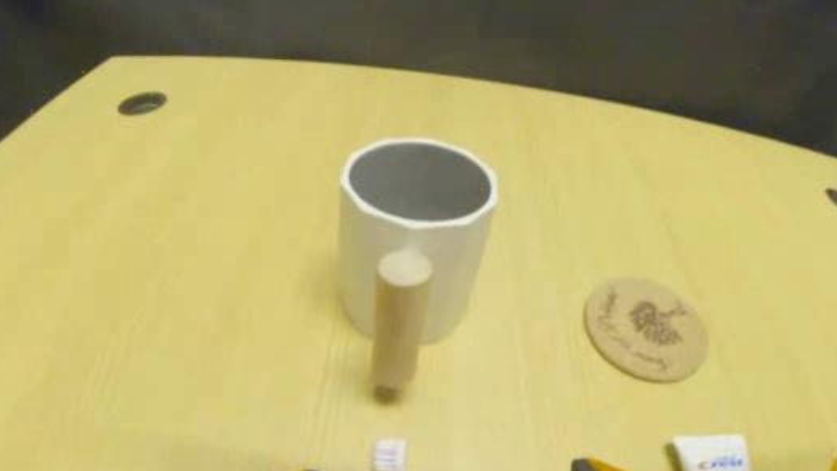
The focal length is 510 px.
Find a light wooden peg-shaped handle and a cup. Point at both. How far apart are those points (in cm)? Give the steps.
Light wooden peg-shaped handle: pixel (403, 268), depth ≈ 20.0 cm
Cup: pixel (417, 180), depth ≈ 30.1 cm
Offset in the image plane ≈ 5.4 cm
Depth offset = 30.1 − 20.0 = 10.1 cm
Total distance = √(offset in the image plane² + depth offset²) = √(5.4² + 10.1²) = 11.5 cm
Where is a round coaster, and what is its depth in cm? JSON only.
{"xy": [645, 329], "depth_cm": 32.0}
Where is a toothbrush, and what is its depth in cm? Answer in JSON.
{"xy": [388, 452], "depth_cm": 23.7}
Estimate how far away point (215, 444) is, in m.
0.230
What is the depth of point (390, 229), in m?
0.234
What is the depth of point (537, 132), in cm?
52.2
